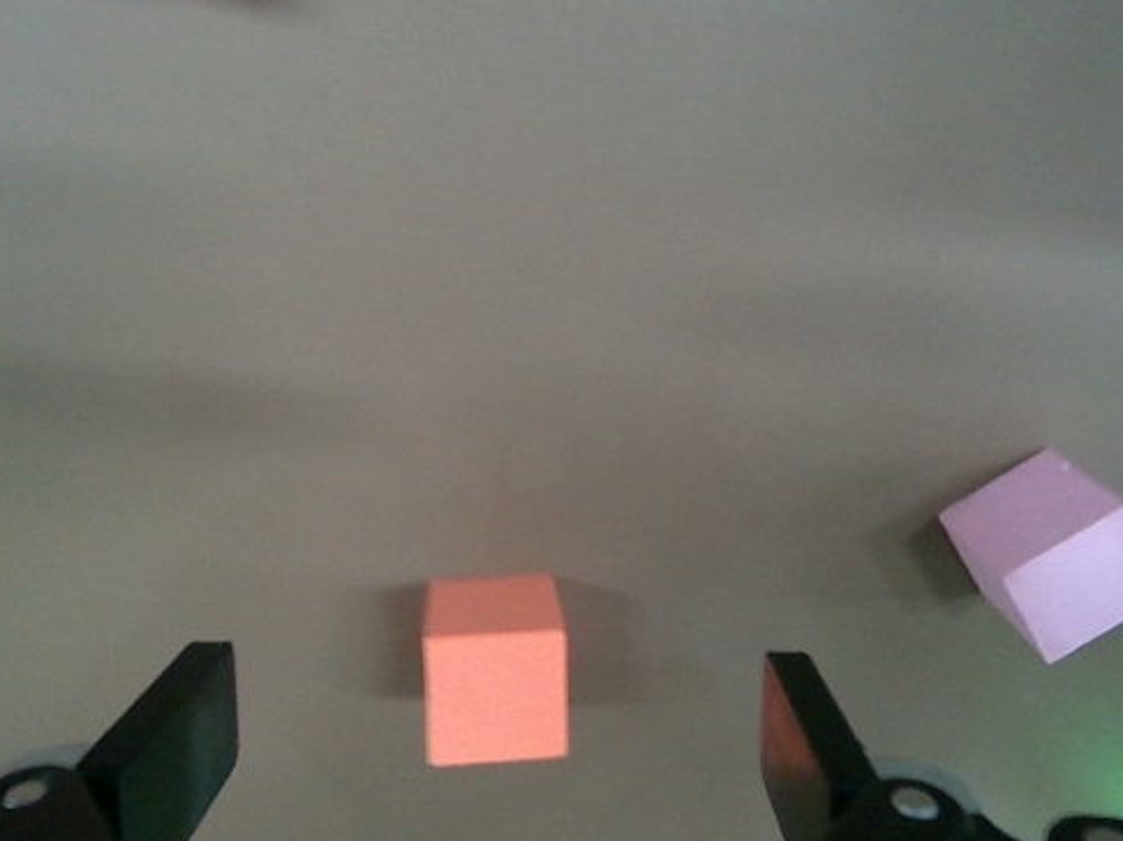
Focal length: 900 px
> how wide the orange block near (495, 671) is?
Probably around 2.4 inches.
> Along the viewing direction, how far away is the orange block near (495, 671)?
Roughly 15.1 inches from the viewpoint.
